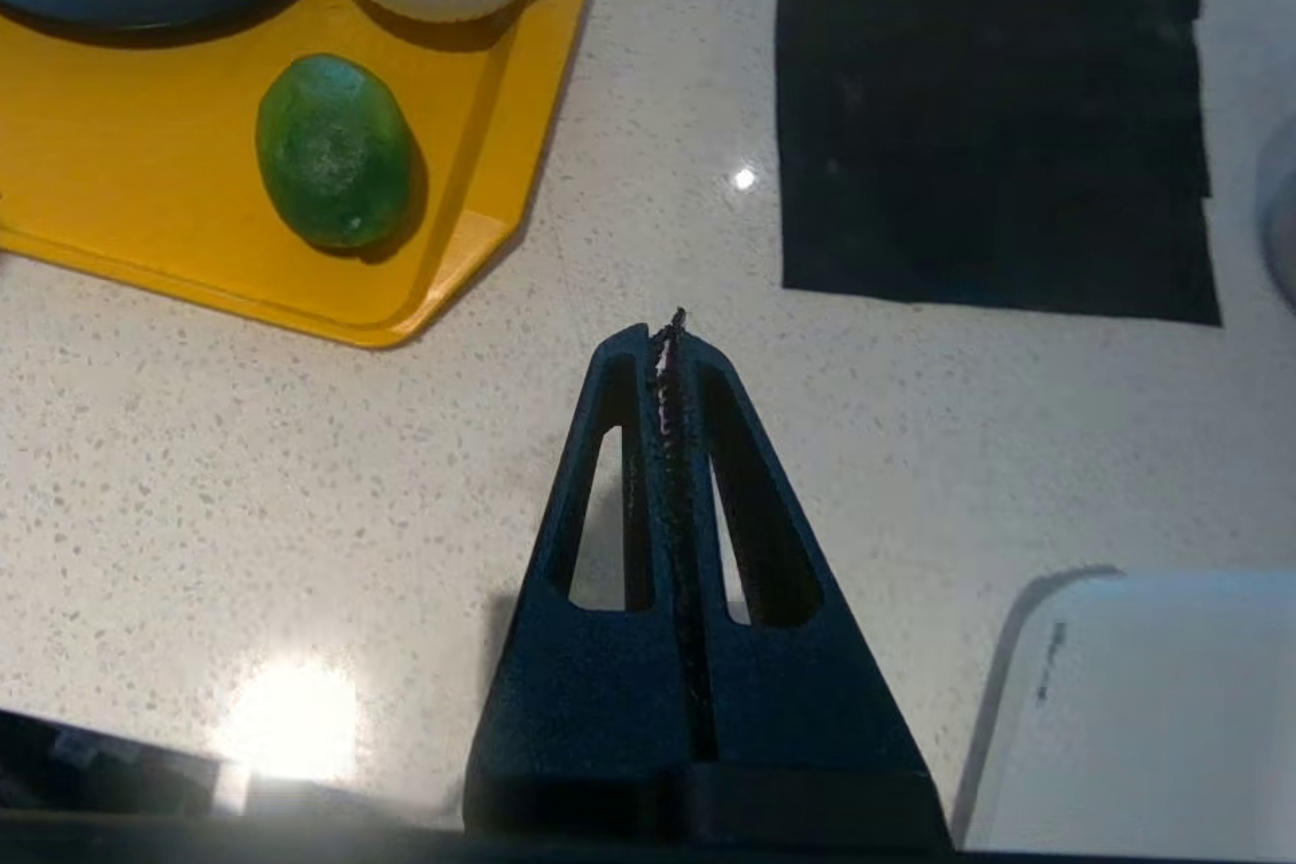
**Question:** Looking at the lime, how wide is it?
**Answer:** Maybe 6.3 cm.

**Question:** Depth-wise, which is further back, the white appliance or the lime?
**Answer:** The lime, it's more distant.

